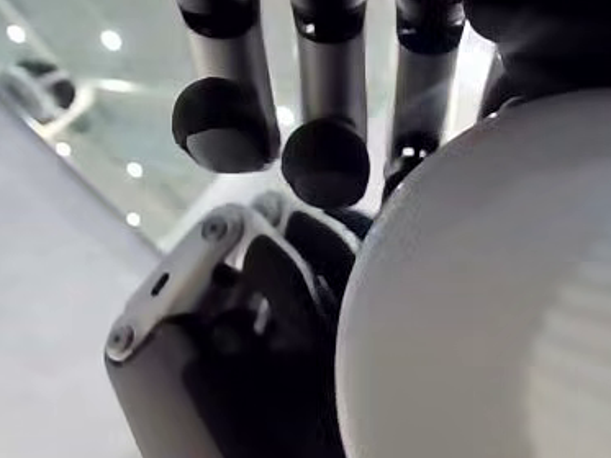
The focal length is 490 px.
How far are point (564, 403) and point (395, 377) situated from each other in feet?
0.074

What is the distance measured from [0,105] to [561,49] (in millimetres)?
530

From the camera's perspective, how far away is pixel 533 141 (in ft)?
0.179

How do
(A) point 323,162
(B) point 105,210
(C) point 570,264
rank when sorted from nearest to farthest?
(C) point 570,264, (A) point 323,162, (B) point 105,210

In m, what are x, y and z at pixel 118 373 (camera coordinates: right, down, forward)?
(-0.041, 0.033, 0.116)

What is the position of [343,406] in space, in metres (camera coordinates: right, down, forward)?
(0.006, 0.027, 0.072)

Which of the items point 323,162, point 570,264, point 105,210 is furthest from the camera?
point 105,210

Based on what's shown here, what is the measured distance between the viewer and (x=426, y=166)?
0.068 metres

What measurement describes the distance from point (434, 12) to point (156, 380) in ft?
0.329

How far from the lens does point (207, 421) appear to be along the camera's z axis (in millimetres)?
100

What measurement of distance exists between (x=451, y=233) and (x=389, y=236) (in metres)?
0.010

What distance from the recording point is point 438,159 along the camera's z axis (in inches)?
2.59

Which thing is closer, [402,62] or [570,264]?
[570,264]

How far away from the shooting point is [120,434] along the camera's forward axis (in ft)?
2.108

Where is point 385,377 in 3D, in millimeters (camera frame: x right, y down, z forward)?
(11, 21, 68)

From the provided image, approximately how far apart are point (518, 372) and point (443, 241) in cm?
1.9

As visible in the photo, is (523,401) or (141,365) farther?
(141,365)

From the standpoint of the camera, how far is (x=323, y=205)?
0.122 metres

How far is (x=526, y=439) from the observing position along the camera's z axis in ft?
0.183

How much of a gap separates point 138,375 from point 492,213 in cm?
8.6

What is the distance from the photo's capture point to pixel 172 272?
12.5 centimetres

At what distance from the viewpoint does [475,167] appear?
0.059 metres

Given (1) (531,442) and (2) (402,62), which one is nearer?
(1) (531,442)
